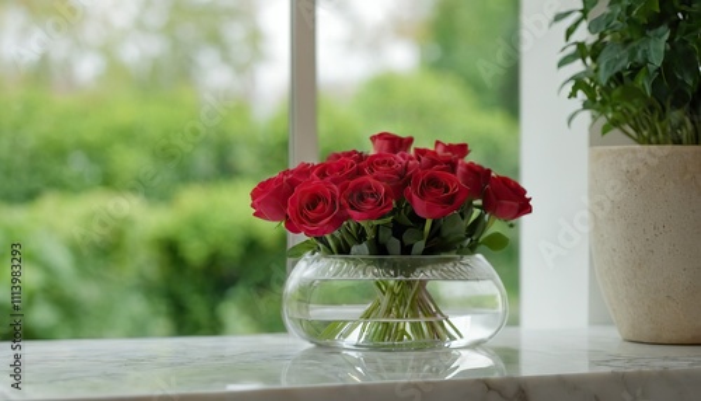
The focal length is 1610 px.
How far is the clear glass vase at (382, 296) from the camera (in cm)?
159.1
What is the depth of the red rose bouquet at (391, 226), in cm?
158.1
